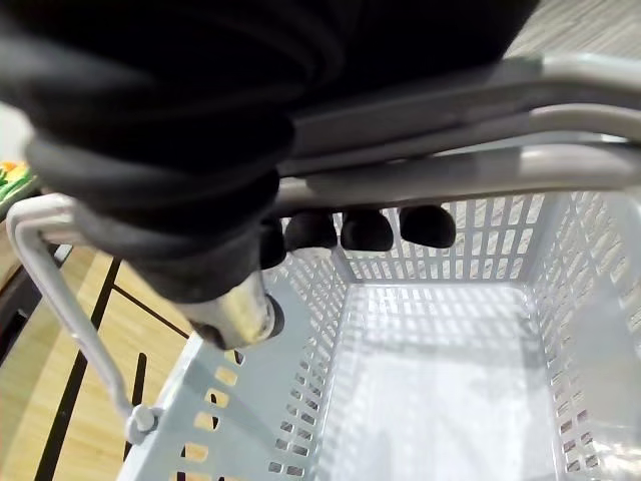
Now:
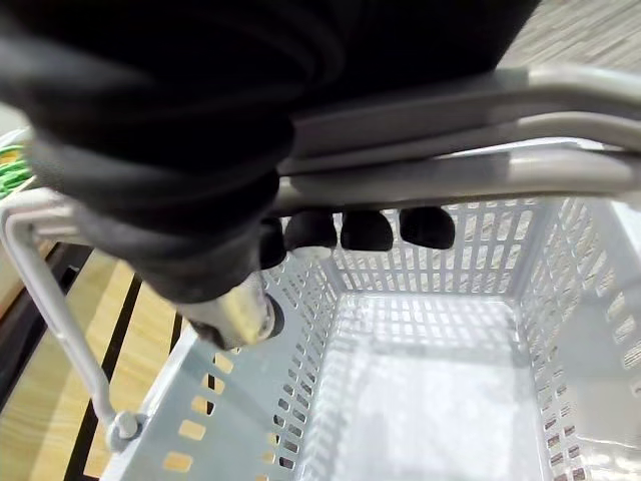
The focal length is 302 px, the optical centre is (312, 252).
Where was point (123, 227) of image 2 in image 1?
on the gripper
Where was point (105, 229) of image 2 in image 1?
on the gripper
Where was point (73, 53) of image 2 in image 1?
on the gripper
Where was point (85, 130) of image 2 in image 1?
on the gripper
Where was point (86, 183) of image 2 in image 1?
on the gripper
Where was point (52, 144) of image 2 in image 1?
on the gripper
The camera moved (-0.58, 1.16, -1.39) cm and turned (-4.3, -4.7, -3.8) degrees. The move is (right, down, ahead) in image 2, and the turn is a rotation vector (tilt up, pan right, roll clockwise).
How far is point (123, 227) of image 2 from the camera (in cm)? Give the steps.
Same point in image 1: it moves with the camera, so can't triangulate
Estimated depth ≈ 5.8 cm
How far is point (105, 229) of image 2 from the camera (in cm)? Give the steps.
Same point in image 1: it moves with the camera, so can't triangulate
Estimated depth ≈ 5.9 cm
